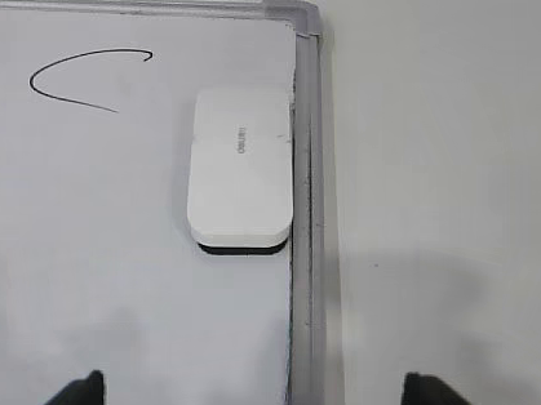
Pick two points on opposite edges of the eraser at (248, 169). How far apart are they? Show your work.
True span ≈ 6.5 cm
Edge pixels: (190, 169), (292, 169)
Span in the image = 292 - 190 = 102 px
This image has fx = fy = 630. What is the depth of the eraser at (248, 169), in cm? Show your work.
Distance from the camera = focal length · true span / span in the image = 630 · 6.5 / 102 = 40.1 cm
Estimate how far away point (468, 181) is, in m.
0.426
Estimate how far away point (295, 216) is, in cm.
40.5
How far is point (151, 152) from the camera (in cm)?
43.5
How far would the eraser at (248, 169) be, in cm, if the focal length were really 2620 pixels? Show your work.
Distance from the camera = focal length · true span / span in the image = 2620 · 6.5 / 102 = 167.0 cm
